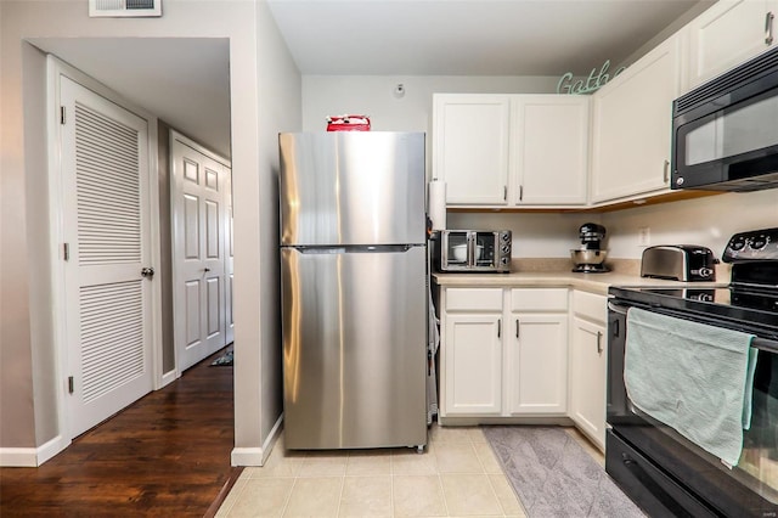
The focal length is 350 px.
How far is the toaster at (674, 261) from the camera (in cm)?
170.8
